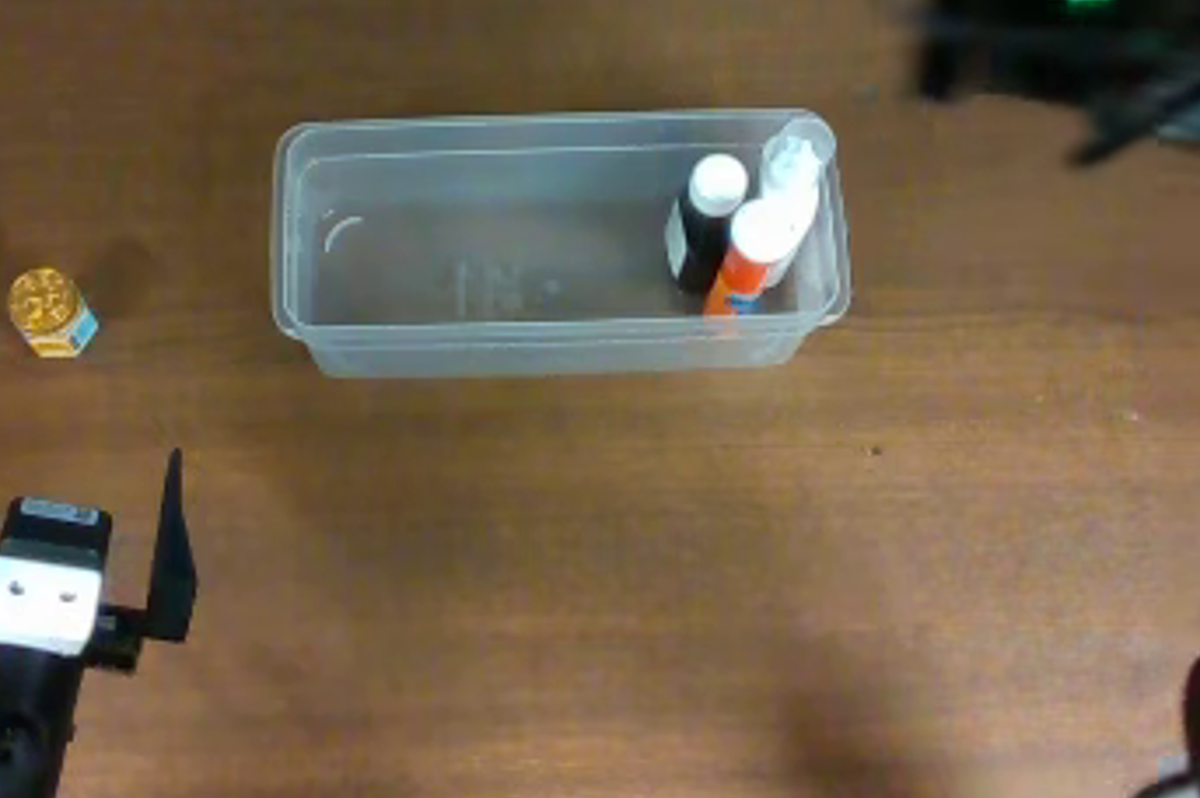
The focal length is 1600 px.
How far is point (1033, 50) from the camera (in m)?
0.614
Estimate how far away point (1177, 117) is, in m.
0.612
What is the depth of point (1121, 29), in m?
0.559
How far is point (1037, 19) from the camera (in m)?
0.615
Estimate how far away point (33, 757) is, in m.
0.679
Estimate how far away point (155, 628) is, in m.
0.755
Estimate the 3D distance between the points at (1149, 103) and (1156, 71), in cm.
4.8
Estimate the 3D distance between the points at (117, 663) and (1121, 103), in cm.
49.6
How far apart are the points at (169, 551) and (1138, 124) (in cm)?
44.9
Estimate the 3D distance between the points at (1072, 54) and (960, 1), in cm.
5.2
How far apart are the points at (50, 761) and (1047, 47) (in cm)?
50.6
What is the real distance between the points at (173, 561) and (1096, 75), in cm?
44.0
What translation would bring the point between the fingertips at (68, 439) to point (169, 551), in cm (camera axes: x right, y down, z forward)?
5.7, 4.6, -4.0
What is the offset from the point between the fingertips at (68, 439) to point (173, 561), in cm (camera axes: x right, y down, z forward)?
5.9, 5.0, -4.4
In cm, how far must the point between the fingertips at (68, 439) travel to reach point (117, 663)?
10.8
